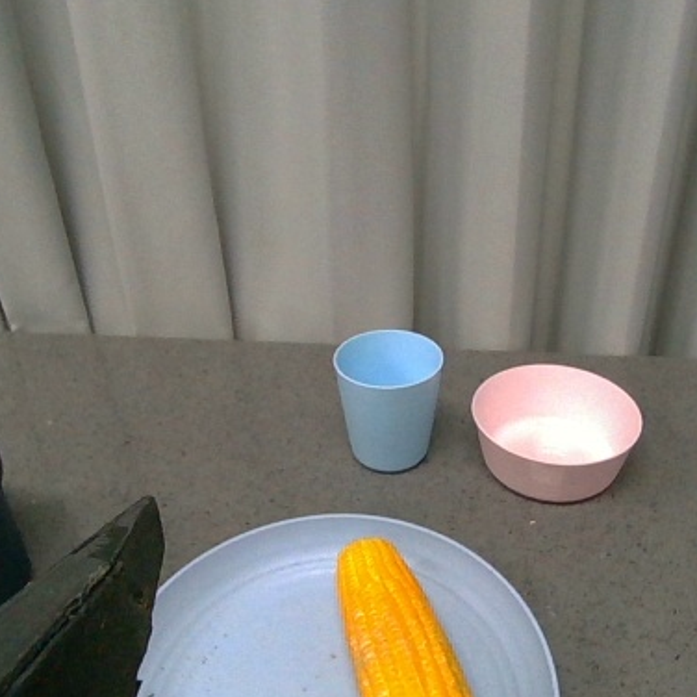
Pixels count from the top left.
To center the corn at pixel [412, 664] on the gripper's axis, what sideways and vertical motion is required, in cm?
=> Move the gripper 0.2 cm to the right and 23.0 cm down.
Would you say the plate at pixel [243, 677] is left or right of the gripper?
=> I'd say left.
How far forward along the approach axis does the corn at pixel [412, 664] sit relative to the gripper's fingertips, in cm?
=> The corn at pixel [412, 664]: 14.9 cm.
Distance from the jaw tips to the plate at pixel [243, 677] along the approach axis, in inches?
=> About 6.9 in, forward only.
